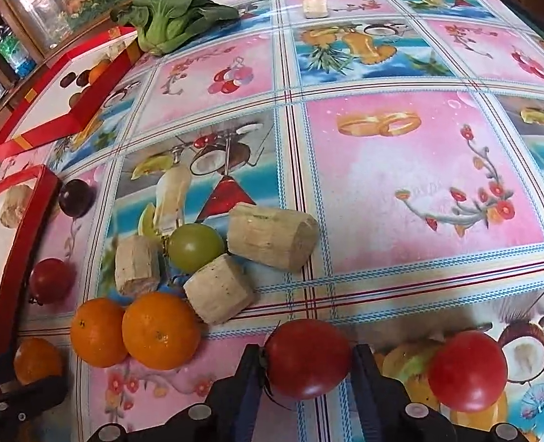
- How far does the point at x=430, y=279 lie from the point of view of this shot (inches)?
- approximately 5.0 inches
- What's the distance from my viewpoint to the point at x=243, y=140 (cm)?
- approximately 20.1 centimeters
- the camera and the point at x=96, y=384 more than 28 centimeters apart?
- no
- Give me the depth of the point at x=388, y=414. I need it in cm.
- approximately 6.5 centimeters
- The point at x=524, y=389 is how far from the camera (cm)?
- approximately 8.7 centimeters
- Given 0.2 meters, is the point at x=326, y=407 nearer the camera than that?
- yes
